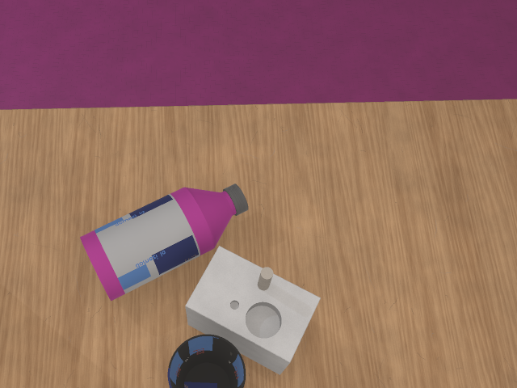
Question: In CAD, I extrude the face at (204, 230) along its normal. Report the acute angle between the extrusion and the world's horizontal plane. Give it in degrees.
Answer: ~47 deg

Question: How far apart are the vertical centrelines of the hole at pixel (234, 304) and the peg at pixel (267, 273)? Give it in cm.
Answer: ~3.1 centimetres

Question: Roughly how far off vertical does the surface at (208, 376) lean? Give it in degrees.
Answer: ~90 deg

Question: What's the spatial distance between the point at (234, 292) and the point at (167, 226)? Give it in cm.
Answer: ~9.0 centimetres

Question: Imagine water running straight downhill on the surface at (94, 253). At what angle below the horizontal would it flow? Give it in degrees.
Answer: ~3 deg

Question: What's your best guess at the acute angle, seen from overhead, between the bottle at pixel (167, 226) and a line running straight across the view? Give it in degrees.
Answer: ~30 deg

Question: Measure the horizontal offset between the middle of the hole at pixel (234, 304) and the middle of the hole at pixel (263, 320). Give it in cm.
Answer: ~2.8 centimetres

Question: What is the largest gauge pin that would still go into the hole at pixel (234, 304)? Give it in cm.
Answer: ~0.8 centimetres

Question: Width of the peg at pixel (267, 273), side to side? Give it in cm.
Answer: ~1.0 centimetres

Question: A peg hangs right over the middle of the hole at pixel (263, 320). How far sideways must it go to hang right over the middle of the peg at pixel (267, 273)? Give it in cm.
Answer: ~3.1 centimetres

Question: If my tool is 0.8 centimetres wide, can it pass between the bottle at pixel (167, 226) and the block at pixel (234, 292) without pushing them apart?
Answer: yes

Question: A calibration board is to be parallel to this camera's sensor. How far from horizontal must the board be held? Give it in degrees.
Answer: ~24 deg

